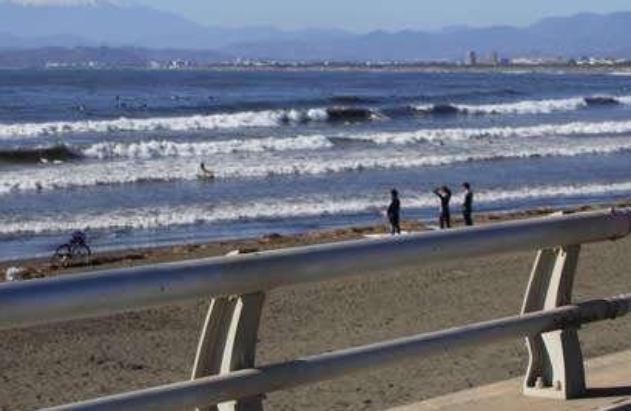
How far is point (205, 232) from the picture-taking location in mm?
29419

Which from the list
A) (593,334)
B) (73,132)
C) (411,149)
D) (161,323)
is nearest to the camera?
(593,334)

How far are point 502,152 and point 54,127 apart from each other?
80.1 ft

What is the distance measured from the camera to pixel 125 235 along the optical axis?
29350mm

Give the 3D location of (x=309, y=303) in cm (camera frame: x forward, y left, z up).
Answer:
(1556, 6, -100)

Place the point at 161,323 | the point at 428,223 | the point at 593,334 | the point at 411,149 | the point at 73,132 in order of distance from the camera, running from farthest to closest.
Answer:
the point at 73,132
the point at 411,149
the point at 428,223
the point at 161,323
the point at 593,334

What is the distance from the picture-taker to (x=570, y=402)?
6.67 meters

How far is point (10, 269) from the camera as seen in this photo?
23.1 m

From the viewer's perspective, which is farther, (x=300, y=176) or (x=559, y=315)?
(x=300, y=176)

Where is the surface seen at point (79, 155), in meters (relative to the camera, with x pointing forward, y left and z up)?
(52.28, 8.04, 1.73)

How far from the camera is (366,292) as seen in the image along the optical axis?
16584mm

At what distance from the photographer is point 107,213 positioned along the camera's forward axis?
33540 mm

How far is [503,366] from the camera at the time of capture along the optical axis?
32.7ft

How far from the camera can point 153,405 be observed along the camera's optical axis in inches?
195

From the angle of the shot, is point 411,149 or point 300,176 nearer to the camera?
point 300,176

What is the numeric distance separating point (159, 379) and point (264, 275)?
5991mm

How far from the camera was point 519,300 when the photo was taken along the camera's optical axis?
15525mm

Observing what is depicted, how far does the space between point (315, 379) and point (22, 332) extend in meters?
8.94

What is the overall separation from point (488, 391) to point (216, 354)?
2.04 metres

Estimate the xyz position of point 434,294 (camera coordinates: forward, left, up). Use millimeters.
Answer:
(16270, -1284, -959)

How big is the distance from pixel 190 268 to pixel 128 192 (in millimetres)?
34195

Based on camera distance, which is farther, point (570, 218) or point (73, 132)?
point (73, 132)

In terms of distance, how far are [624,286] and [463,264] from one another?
3.31 meters
